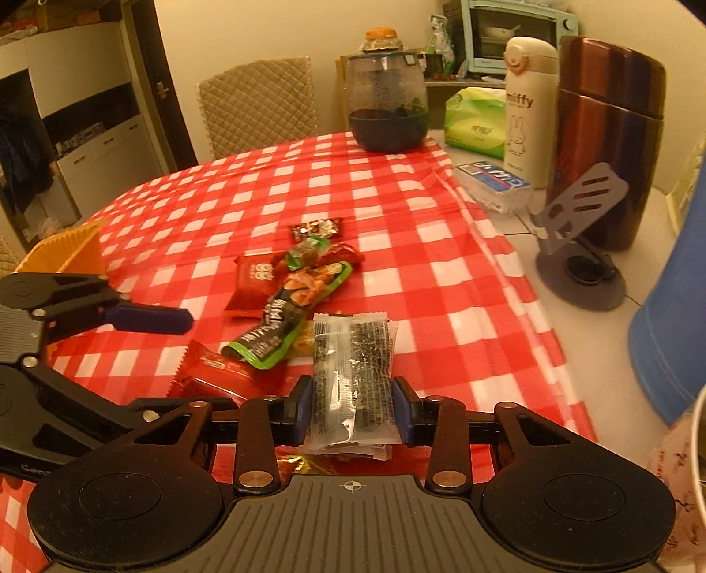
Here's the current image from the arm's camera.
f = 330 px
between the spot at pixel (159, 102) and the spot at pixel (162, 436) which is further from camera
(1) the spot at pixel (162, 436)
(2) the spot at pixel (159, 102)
2
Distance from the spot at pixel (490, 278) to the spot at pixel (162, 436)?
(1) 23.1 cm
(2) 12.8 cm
1
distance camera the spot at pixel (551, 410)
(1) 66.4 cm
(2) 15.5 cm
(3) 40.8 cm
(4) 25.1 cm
2
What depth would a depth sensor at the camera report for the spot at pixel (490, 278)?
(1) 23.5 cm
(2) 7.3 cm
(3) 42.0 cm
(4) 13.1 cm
1
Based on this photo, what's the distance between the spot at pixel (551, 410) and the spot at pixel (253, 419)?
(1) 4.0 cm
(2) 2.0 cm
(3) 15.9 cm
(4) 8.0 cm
3
